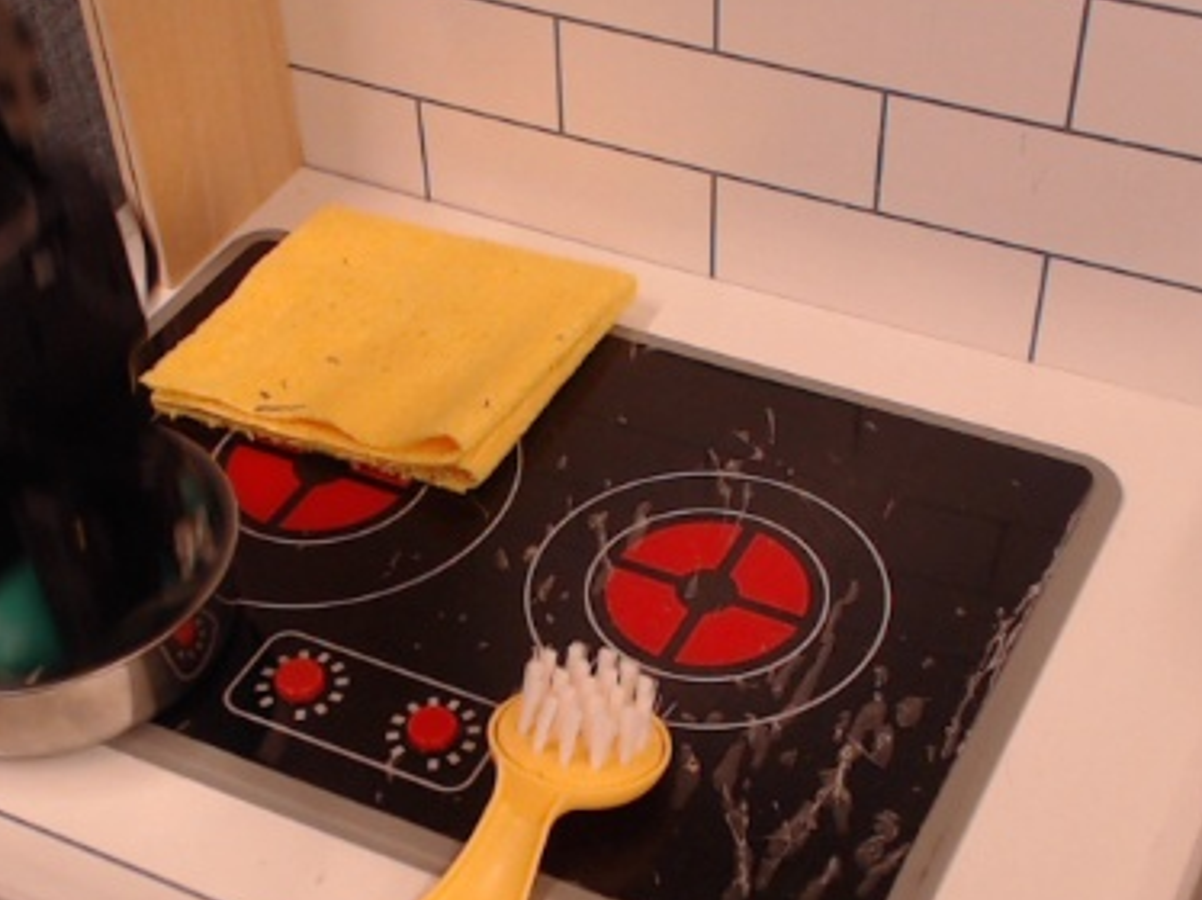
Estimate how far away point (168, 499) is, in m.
0.421
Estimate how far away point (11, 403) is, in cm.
41.8
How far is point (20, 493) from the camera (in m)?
0.445
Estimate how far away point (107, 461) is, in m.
0.412
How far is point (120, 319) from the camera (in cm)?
43.8
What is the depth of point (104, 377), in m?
0.431
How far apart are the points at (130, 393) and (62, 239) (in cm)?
3.5
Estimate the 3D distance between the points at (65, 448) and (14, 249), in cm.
4.2
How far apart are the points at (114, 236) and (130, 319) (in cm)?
2.1
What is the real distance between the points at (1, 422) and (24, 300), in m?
0.027
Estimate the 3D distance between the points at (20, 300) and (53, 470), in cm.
4.3
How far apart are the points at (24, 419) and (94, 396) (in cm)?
1.6
